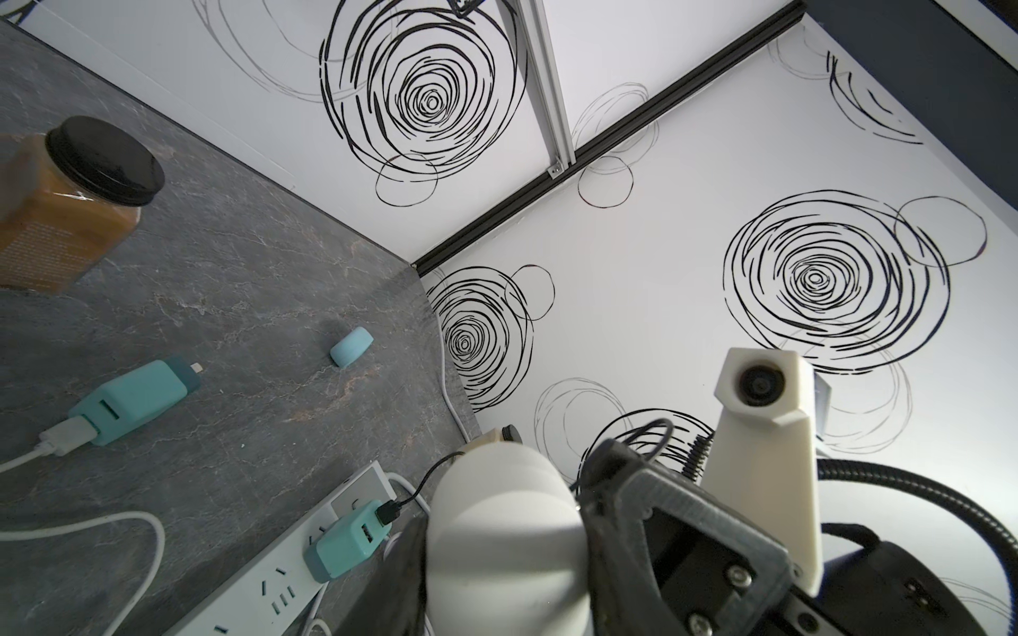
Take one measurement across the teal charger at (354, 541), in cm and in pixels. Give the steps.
Physical size ≈ 3.3 cm
Edge pixels: (340, 518), (365, 560)
Apparent size = √((365 − 340)² + (560 − 518)²) = 49 px
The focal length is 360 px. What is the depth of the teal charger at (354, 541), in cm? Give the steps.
Distance from the camera = focal length × physical size / apparent size = 360 × 3.3 / 49 = 24.2 cm
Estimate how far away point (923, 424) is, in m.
0.56
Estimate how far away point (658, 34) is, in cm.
63.1
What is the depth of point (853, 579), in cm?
18.6
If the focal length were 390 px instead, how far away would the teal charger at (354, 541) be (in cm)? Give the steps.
Distance from the camera = focal length × physical size / apparent size = 390 × 3.3 / 49 = 26.3 cm
